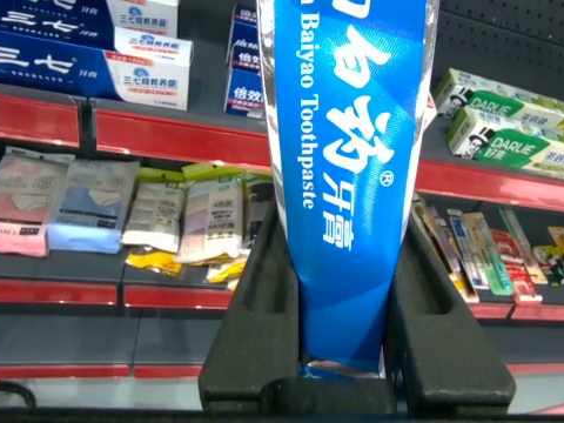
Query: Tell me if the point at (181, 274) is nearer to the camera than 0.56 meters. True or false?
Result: False
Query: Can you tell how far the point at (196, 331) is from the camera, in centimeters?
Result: 107.8
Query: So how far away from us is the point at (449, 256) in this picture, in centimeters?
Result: 89.4
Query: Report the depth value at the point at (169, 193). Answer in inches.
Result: 31.8
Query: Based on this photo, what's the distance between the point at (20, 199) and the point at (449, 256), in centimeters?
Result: 88.7
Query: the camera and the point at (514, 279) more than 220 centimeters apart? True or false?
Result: False
